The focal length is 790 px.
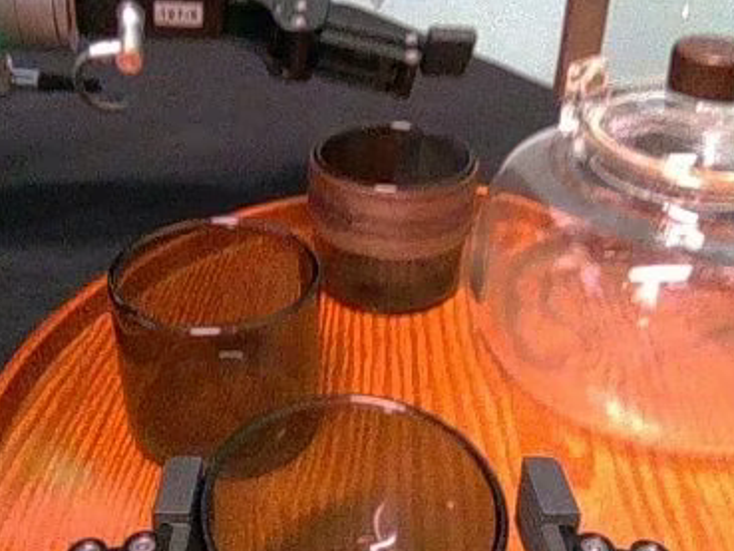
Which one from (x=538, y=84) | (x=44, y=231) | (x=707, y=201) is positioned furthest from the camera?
(x=538, y=84)

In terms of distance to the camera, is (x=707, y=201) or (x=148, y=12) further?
(x=148, y=12)

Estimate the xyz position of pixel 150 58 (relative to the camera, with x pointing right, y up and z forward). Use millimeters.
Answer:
(-179, 179, 634)

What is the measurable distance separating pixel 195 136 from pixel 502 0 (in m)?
0.290

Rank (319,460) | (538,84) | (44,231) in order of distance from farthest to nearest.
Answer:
(538,84) → (44,231) → (319,460)

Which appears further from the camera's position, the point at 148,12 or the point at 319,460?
the point at 148,12

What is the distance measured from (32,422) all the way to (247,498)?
11.8 cm

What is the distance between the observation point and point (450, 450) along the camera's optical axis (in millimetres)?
187

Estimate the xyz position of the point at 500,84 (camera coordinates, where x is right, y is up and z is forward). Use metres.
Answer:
(0.101, 0.146, 0.599)

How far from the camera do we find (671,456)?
268 mm

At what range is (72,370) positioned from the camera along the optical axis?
0.945 ft

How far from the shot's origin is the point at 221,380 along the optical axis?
234mm

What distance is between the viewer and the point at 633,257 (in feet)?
0.804

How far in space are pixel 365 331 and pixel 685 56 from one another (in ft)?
0.511

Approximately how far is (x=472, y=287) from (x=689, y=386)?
0.084m

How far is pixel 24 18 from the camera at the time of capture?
28.2 centimetres

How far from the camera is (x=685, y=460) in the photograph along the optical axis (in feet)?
0.872

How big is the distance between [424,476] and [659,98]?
0.156m

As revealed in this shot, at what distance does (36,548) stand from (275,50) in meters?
0.187

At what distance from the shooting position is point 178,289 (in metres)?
0.269

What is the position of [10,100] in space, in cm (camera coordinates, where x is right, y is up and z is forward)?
(-25.5, 12.6, 54.5)

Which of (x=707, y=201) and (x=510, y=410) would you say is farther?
(x=510, y=410)

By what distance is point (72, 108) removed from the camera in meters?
0.533
